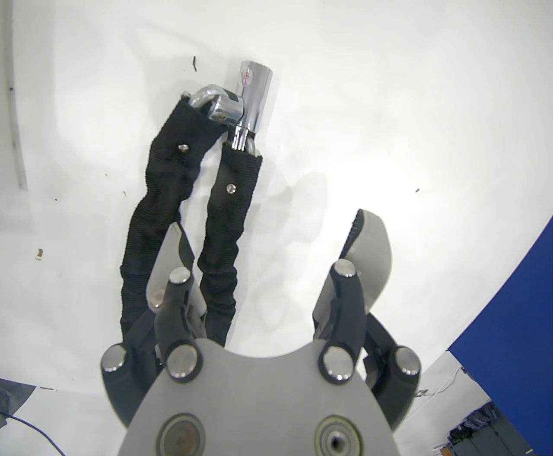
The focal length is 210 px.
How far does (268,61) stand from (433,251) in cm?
23.1

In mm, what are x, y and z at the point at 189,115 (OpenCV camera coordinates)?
(-42, -55, 107)

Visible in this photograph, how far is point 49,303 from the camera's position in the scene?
16.8cm

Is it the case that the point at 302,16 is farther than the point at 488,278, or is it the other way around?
the point at 488,278

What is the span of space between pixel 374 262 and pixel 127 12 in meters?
0.177

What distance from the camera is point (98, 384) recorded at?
223 mm

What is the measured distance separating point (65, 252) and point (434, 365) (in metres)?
2.403

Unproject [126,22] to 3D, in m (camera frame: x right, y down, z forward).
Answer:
(-0.077, -0.108, 0.103)

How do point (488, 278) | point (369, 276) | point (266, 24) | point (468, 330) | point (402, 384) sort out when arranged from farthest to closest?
point (468, 330) > point (488, 278) > point (266, 24) > point (369, 276) > point (402, 384)

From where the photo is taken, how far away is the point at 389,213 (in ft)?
0.592

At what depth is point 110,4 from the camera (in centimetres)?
9.8

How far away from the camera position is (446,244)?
207 mm

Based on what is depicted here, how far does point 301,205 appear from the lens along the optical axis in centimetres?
16.4

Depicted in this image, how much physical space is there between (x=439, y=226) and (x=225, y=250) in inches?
8.08

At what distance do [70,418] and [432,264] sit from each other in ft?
1.671

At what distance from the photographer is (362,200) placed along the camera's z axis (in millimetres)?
170

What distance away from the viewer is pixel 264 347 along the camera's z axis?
231 mm

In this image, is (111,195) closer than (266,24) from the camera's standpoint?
No

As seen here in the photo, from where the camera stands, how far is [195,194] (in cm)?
14.8

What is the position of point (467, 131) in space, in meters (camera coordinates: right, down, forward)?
(0.165, -0.073, 0.158)

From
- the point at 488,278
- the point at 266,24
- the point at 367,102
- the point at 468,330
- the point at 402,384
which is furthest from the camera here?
the point at 468,330

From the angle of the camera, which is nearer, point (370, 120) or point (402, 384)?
point (402, 384)

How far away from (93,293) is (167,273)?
0.444 feet
